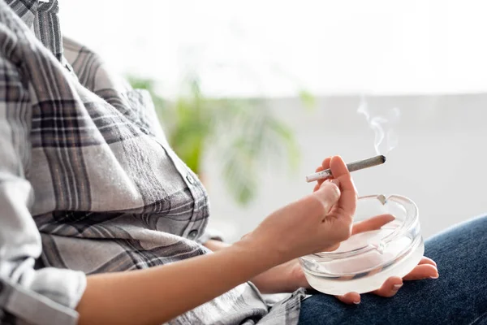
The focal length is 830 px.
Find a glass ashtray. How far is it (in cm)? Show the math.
Location: (369, 249)
Edge pixels: (316, 289), (416, 213)
Size in the image = √((416 - 316)² + (289 - 213)²) = 126 px
Actual size ≈ 13.0 cm
Distance = focal length × actual size / size in the image = 830 × 13.0 / 126 = 85.6 cm
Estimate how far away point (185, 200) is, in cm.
89.0
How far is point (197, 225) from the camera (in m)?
0.93
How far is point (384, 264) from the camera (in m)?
0.83
